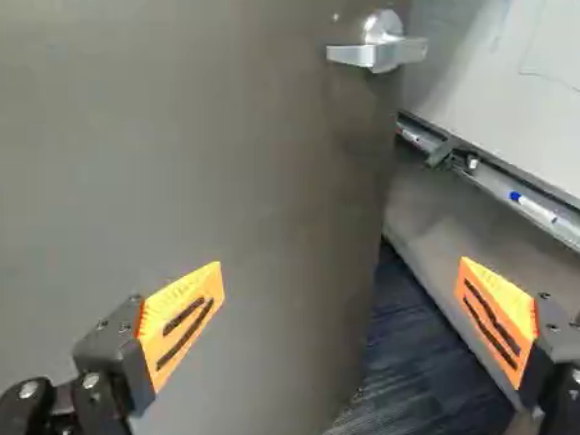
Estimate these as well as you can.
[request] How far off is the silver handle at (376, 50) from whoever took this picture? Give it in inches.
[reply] 12.9 inches.
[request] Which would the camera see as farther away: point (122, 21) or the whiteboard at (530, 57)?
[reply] The whiteboard at (530, 57).
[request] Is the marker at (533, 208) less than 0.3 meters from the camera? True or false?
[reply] False.
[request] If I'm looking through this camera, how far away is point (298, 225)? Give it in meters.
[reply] 0.471 meters.
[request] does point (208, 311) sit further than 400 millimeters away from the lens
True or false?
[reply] False.
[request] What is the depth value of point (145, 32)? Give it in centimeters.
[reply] 24.4 centimeters.
